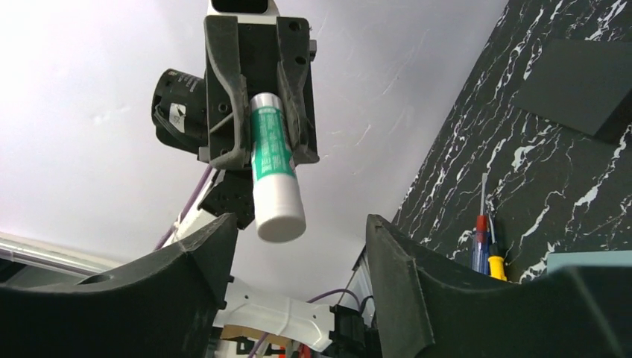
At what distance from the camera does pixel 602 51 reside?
14.59 inches

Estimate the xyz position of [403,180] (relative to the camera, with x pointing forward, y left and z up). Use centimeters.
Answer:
(78.8, -21.2, 0.5)

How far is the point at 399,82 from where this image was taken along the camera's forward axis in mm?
718

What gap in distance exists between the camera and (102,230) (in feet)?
2.668

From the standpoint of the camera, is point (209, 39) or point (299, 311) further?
point (299, 311)

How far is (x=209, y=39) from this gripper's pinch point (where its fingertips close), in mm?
133

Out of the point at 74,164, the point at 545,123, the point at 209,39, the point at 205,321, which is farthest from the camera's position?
the point at 74,164

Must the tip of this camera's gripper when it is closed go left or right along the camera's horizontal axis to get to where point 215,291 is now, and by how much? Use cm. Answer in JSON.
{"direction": "left", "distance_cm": 2.7}

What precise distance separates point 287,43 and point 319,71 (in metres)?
0.514

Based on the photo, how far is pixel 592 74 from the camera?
0.373 metres

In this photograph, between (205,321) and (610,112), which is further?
(610,112)

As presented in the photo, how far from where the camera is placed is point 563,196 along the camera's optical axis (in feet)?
1.262

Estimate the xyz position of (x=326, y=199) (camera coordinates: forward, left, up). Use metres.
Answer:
(0.813, -0.024, -0.043)

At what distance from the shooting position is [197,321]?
9.5 centimetres

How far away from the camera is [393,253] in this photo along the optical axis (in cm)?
9.5

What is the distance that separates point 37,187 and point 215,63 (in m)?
0.839

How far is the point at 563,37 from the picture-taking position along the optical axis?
0.467 metres

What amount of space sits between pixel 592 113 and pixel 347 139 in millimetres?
466

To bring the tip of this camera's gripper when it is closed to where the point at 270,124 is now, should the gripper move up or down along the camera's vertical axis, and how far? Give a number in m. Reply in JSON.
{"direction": "up", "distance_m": 0.045}

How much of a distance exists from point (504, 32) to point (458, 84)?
12.8 centimetres

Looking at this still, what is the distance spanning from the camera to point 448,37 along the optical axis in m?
0.690

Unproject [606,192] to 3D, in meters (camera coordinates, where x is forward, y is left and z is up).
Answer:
(0.341, -0.309, -0.010)

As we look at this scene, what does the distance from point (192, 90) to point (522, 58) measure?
532mm

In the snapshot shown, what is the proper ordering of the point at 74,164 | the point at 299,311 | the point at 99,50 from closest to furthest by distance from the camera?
the point at 299,311 → the point at 99,50 → the point at 74,164

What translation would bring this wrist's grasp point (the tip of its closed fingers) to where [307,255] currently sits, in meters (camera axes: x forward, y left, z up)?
(0.724, 0.017, -0.179)

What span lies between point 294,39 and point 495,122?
0.464 meters
